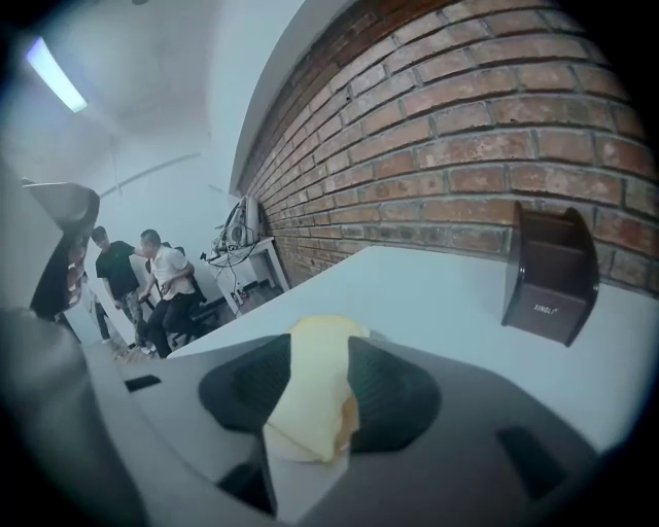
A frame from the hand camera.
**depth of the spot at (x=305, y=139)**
roughly 20.2 inches

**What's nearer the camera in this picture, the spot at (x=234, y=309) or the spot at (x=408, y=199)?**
the spot at (x=408, y=199)

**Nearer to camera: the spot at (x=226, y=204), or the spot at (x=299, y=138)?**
the spot at (x=299, y=138)

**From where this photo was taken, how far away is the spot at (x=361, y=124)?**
roughly 12.8 inches

